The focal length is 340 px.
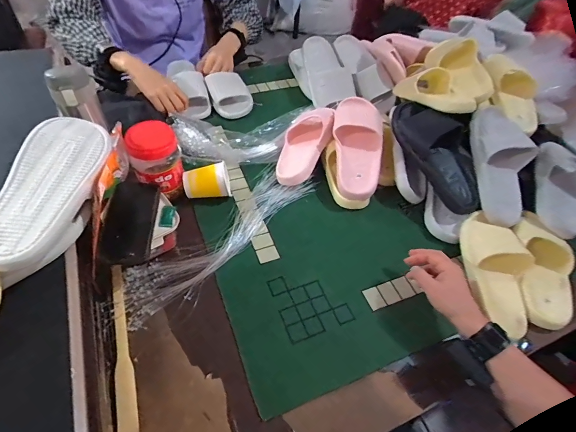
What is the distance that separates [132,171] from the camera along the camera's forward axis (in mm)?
634

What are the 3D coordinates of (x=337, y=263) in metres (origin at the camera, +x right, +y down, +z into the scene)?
(0.092, 0.089, 0.634)

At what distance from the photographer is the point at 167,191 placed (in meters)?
0.662

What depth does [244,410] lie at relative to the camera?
47.2 centimetres

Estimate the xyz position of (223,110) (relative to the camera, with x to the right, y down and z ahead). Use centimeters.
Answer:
(-16.2, -26.8, 85.3)

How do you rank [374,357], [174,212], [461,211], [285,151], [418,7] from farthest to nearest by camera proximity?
[418,7]
[285,151]
[461,211]
[174,212]
[374,357]

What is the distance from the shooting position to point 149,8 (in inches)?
36.28

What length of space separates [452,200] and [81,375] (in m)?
0.681

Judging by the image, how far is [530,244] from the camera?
0.657 metres

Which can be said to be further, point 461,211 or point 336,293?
point 461,211

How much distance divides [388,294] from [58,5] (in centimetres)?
96.7

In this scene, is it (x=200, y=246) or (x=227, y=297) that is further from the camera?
(x=200, y=246)

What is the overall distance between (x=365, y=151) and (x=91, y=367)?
0.607 m

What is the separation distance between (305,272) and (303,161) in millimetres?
246

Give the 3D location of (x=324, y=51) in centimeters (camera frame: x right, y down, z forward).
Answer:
(9.8, -44.7, 91.6)

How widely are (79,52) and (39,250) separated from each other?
584 mm

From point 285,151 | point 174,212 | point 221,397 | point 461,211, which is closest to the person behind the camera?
point 221,397

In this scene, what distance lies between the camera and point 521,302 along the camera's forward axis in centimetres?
59.7

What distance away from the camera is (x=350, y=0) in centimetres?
243.3

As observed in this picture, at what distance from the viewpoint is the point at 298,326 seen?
54.5 centimetres

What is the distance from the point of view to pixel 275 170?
2.437ft

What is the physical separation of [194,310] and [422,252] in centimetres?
39.1

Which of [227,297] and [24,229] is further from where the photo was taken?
[227,297]
